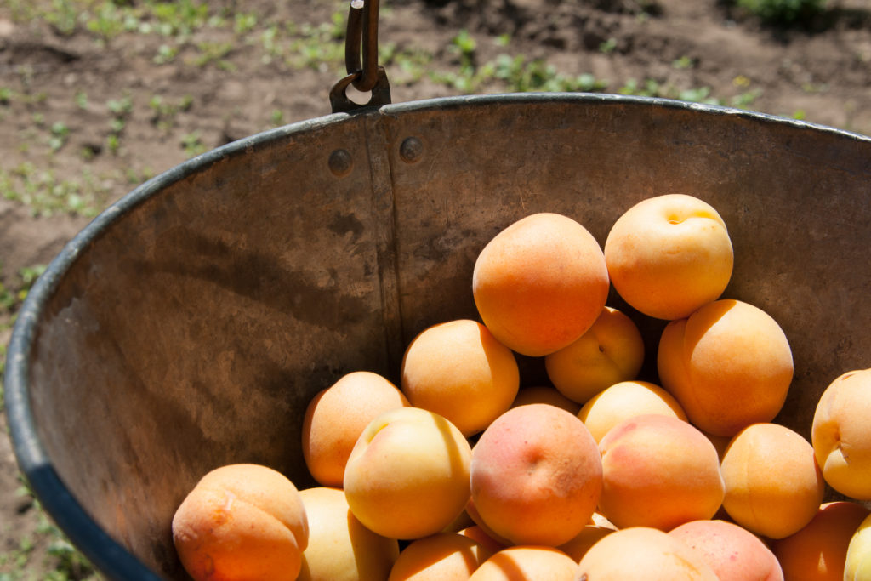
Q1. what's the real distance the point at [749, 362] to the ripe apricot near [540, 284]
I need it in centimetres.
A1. Around 7.4 cm, point to point.

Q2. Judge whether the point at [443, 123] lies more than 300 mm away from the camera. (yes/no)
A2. Yes.

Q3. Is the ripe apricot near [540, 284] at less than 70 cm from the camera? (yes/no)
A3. Yes.

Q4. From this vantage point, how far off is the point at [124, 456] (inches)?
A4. Depth: 12.4 in.

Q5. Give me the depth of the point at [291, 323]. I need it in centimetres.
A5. Somewhere near 38.3 cm.

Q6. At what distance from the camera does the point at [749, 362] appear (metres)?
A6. 0.352 m from the camera.

